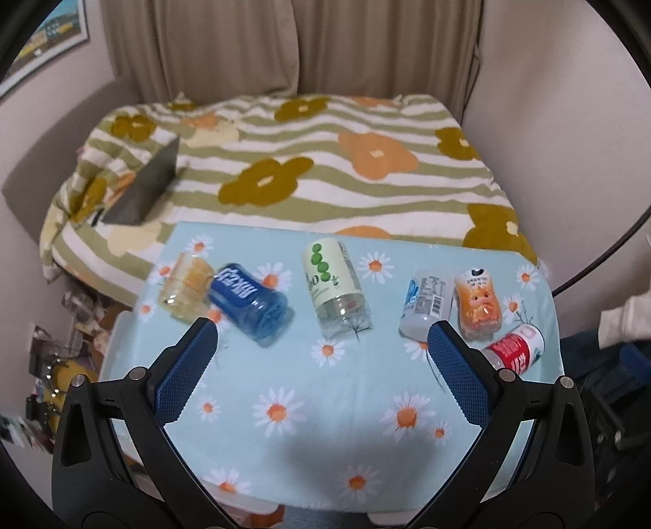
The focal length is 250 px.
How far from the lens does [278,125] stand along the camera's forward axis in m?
0.998

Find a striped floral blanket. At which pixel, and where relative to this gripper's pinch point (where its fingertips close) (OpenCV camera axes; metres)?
(326, 163), offset (0.008, -0.305, 0.625)

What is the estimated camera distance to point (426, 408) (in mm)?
246

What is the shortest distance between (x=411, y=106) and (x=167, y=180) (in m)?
1.191

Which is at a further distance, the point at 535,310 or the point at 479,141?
the point at 479,141

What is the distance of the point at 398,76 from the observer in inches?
46.72

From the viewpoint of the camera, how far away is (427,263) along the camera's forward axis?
371mm

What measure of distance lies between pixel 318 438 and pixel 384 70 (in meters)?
1.578

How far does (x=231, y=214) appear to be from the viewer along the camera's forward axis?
67.5 centimetres

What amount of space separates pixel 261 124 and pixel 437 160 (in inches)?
30.09

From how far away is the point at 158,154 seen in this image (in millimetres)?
630

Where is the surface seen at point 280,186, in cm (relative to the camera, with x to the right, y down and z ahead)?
(-12.7, -18.9, 72.5)

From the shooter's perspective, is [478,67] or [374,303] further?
[478,67]

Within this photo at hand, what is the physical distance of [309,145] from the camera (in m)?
0.818

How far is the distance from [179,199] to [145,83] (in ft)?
3.834

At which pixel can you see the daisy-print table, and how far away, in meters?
(326, 427), 0.239 meters

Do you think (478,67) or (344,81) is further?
(344,81)

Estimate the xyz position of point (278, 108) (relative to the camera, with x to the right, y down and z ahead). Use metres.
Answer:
(-0.224, -0.701, 1.095)

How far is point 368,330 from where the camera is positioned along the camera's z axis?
312 mm

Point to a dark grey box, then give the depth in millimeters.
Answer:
(151,183), 663 millimeters
